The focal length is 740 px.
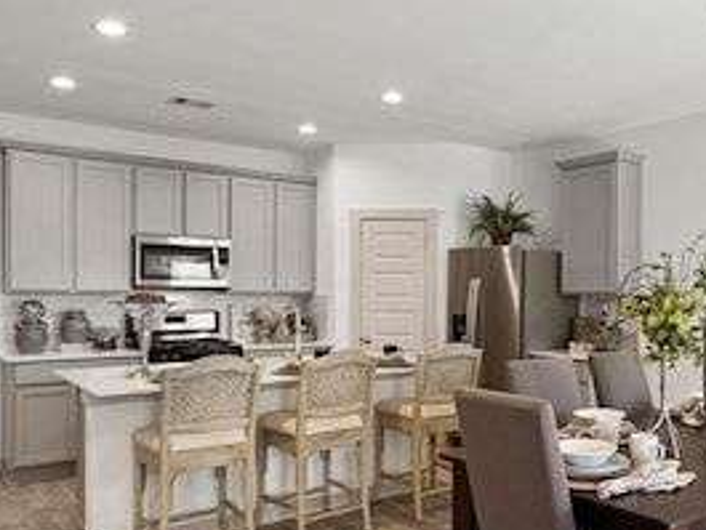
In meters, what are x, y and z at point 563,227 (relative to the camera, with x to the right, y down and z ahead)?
(1.71, -0.30, 5.76)

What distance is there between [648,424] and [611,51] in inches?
78.0

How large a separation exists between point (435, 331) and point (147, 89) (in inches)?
117

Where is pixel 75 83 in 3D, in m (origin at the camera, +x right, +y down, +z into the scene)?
(-1.62, -1.11, 5.07)

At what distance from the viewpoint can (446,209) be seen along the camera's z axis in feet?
21.5

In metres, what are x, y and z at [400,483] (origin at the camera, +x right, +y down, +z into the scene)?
(0.34, 1.39, 4.71)

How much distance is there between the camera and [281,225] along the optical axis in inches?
269

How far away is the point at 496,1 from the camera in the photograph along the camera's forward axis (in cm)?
323

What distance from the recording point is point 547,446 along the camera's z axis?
1.99 meters

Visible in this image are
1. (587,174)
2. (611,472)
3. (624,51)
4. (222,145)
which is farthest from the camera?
(222,145)

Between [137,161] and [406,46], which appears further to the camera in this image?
[137,161]

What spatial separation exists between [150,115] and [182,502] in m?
2.97

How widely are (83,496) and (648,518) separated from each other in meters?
2.94

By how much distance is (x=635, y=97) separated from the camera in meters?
4.60

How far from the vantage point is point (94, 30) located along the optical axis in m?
4.00

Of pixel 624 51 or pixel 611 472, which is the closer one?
pixel 611 472

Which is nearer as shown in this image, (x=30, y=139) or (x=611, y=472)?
(x=611, y=472)

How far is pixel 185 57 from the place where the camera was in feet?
14.3

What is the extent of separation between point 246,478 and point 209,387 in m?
0.52

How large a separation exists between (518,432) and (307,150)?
207 inches

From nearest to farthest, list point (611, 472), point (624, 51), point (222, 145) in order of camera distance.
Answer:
point (611, 472) → point (624, 51) → point (222, 145)

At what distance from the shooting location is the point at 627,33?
350cm

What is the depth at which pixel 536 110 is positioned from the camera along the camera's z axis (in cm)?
511
